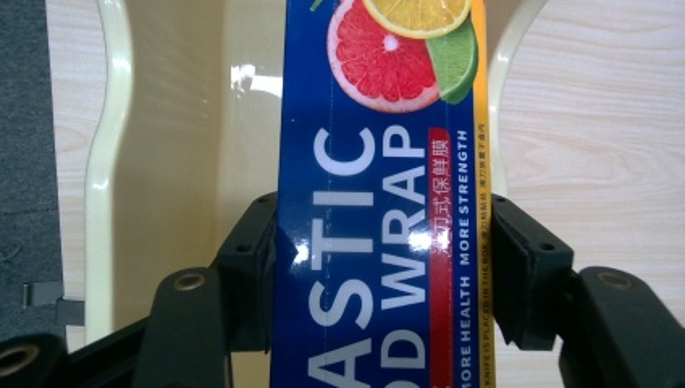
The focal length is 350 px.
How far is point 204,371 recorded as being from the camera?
4.8 centimetres

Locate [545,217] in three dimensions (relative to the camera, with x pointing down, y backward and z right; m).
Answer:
(0.022, -0.334, 0.194)

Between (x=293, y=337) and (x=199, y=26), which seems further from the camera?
(x=199, y=26)

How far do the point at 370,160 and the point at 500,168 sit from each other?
9.4 centimetres

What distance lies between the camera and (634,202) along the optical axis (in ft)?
1.13

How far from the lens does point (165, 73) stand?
173mm

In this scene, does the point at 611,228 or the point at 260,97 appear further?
the point at 611,228

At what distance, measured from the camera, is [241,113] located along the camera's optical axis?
278mm

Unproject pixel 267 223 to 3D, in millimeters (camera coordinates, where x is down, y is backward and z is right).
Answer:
(7, -82, -18)

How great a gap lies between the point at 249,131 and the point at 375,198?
21.9 cm

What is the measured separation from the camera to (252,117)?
0.28 meters

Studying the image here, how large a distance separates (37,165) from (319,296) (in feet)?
3.78

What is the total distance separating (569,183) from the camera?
13.12 inches

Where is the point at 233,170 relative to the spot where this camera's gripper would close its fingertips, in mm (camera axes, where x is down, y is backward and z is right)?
(-27, -167, -97)

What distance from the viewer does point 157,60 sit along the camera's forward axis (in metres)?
0.16

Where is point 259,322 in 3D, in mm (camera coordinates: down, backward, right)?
(27, -74, -18)

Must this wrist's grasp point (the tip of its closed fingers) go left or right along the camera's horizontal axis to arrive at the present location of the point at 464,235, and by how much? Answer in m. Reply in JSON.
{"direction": "right", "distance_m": 0.019}

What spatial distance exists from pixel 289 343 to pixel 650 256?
0.43m

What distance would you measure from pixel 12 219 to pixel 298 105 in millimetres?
1204

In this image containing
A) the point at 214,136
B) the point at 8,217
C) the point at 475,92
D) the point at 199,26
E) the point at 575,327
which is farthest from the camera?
the point at 8,217

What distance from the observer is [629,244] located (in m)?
0.35

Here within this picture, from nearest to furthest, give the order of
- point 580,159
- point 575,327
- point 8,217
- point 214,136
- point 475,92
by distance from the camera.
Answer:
point 575,327 < point 475,92 < point 214,136 < point 580,159 < point 8,217

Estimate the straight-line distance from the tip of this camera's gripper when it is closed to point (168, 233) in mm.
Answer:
128

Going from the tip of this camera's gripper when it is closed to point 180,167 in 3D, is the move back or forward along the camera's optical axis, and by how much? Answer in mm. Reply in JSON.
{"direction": "forward", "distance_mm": 88}

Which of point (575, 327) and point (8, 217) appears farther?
point (8, 217)

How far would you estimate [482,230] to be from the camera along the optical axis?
3.31 inches

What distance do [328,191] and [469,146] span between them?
36 millimetres
